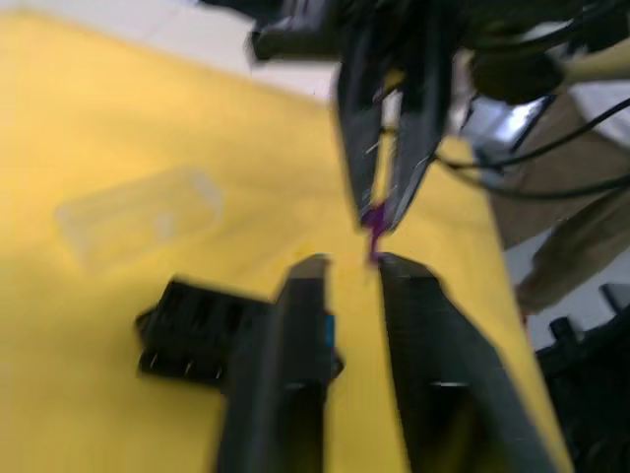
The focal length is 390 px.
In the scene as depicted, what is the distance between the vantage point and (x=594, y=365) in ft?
1.368

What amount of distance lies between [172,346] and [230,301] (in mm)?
34

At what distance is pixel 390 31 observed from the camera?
0.382 ft

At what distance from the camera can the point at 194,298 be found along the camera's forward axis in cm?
19.4

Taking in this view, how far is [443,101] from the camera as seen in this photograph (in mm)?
107

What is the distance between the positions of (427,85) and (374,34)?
0.025 m

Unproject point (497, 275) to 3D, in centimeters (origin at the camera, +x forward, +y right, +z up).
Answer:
(32.0, 15.0, -3.3)

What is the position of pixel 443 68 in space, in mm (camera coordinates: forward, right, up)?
(110, 36, 47)

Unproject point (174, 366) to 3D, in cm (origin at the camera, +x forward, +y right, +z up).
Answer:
(18.7, -6.9, -6.4)

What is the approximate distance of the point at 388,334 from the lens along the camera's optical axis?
7.8cm

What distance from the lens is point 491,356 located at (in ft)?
0.216

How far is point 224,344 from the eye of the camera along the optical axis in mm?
182

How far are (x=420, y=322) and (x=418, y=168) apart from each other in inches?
1.82

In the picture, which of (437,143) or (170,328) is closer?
(437,143)

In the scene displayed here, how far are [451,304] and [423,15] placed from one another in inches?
3.29

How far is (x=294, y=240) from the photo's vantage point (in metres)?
0.272

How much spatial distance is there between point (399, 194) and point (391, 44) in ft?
0.163

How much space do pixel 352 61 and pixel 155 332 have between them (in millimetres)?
145

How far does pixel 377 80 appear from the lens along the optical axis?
0.115 metres
